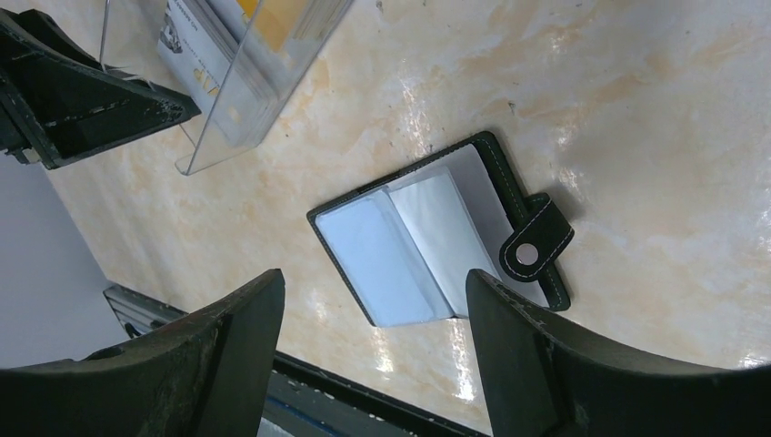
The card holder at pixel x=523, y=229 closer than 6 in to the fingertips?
yes
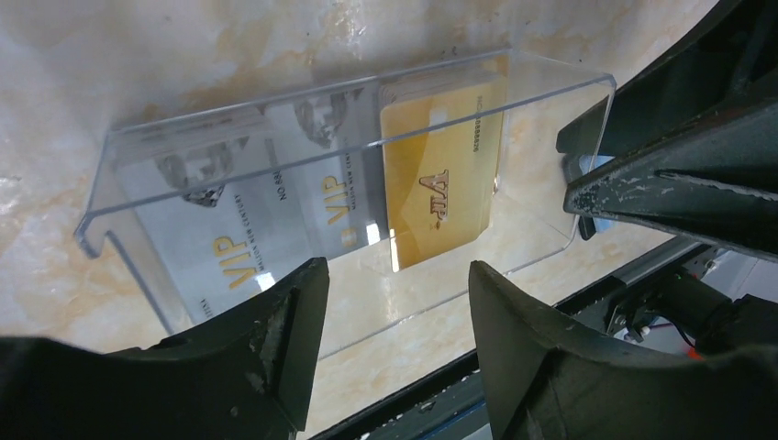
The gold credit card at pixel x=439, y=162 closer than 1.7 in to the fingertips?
no
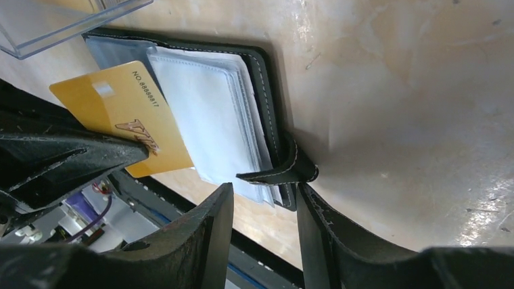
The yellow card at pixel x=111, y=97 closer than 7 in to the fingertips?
yes
